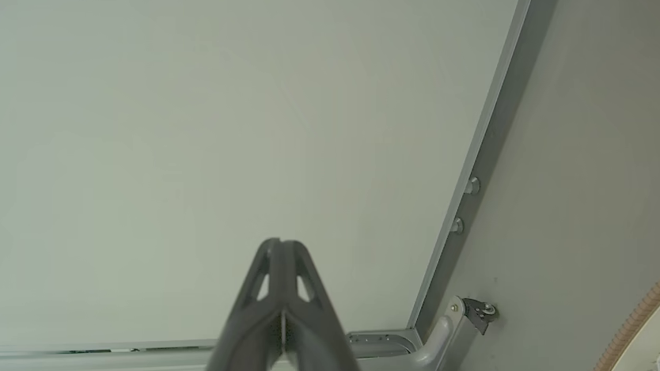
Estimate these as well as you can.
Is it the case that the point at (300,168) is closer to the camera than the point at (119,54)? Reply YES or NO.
NO.

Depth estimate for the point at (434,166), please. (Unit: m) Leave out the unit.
0.753

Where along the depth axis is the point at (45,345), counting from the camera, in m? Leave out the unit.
0.766

